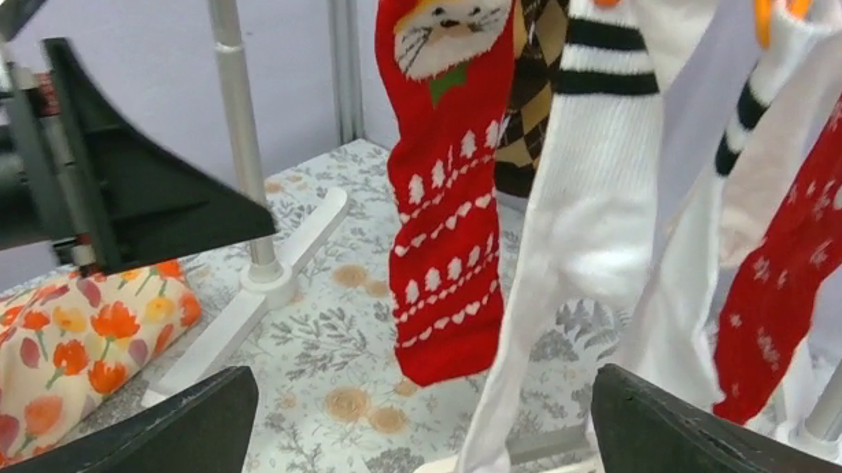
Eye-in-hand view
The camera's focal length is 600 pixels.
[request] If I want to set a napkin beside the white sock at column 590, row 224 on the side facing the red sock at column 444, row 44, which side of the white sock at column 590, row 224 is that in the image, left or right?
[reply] left
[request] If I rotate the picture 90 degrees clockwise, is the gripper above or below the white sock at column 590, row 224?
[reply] above
